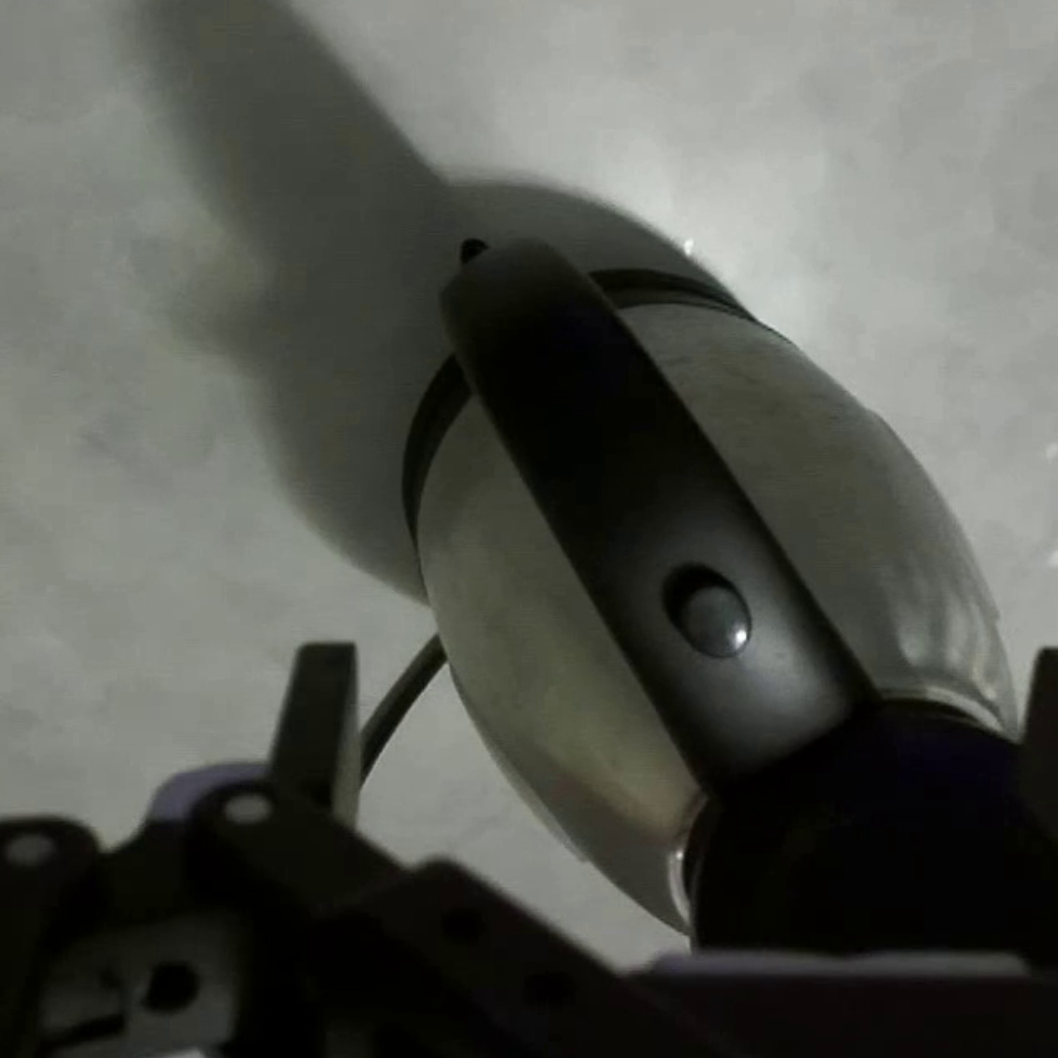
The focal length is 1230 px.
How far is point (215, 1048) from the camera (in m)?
0.12
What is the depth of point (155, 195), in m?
0.42
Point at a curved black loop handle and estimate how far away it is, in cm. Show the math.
Location: (658, 525)
Edge pixels: (563, 550), (716, 453)
Apparent span = sqrt((716 - 563)^2 + (550 - 453)^2) = 181 px
Physical span: about 3.6 cm
Distance = focal length * physical span / apparent span = 1230 * 3.6 / 181 = 24.5 cm
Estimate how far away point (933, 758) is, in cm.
24.9
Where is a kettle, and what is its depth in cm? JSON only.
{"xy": [716, 609], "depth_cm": 24.6}
